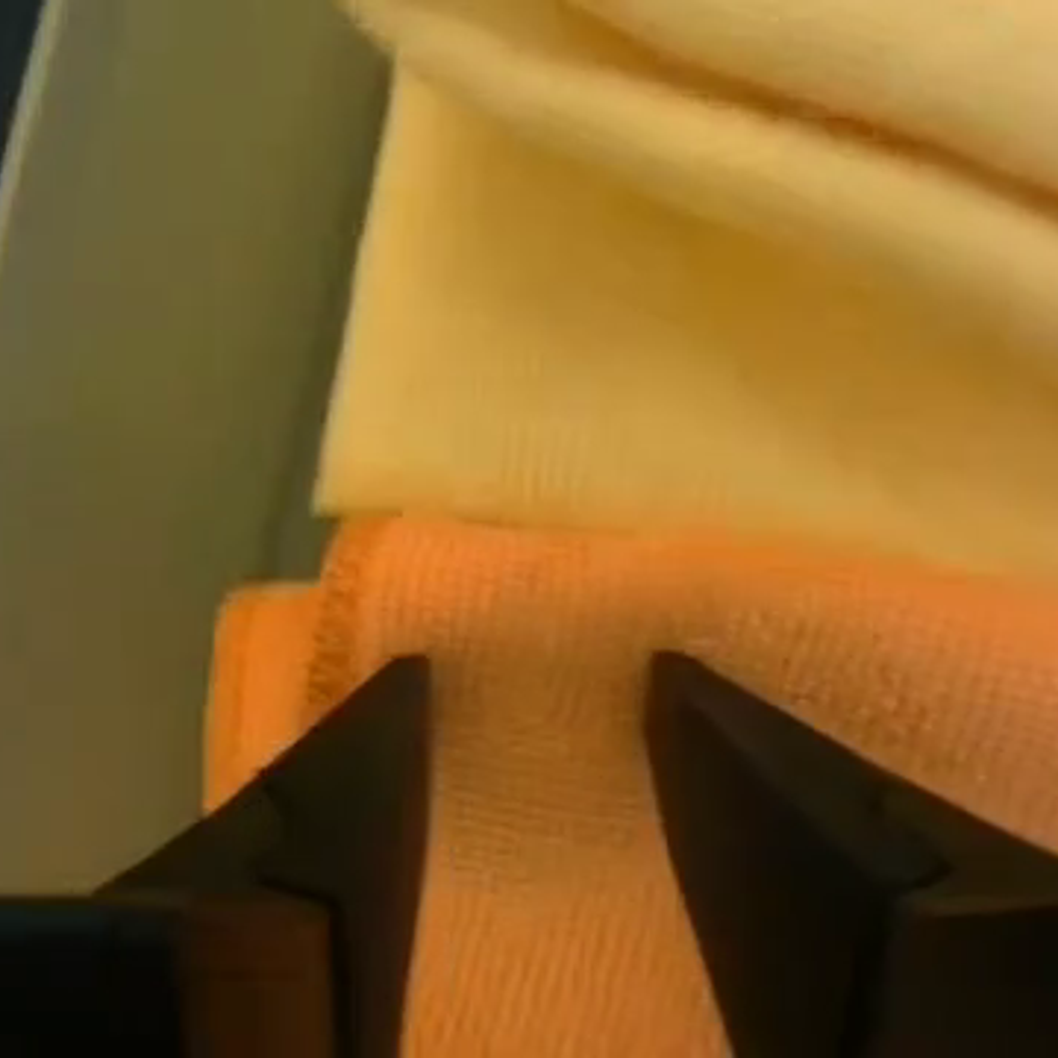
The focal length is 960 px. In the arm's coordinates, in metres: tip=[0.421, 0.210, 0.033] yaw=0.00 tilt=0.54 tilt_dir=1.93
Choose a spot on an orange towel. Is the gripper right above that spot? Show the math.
Orange towel: at (921, 739)
Going straight down, the gripper lands at: (545, 703)
Error right in the image ~ 0.040 m
Error up in the image ~ -0.004 m
Image right, in the arm's axes = (cos(yaw), sin(yaw)) = (cos(0.00), sin(0.00)) = (1.000, 0.000)
Image up, in the arm's axes = (-sin(yaw), cos(yaw)) = (0.000, 1.000)
Move = error right * image right + error up * image up = 0.040 * (1.000, 0.000) + (-0.004) * (0.000, 1.000) = (0.040, -0.004) m
New position = tip + move = (0.421, 0.210) + (0.040, -0.004) = (0.461, 0.206) m
Length of the move = sqrt(0.040**2 + (-0.004)**2) = 0.040 m
Lined up (within 0.02 m)? 0.040 >= 0.02, so no
